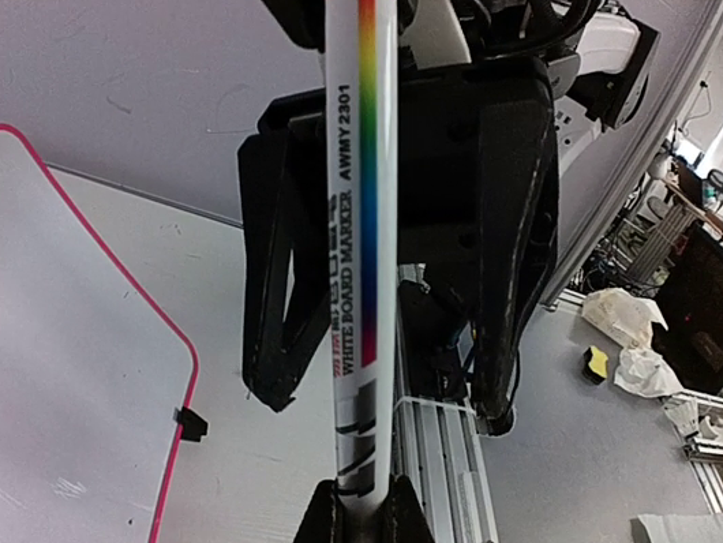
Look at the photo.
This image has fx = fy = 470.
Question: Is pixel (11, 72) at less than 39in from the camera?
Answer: yes

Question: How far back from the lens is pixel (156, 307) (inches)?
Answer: 15.3in

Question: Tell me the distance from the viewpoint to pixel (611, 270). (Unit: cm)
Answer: 282.7cm

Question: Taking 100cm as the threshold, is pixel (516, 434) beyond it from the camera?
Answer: no

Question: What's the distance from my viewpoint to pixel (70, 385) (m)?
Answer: 0.268m

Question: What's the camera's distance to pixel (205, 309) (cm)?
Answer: 50.8cm

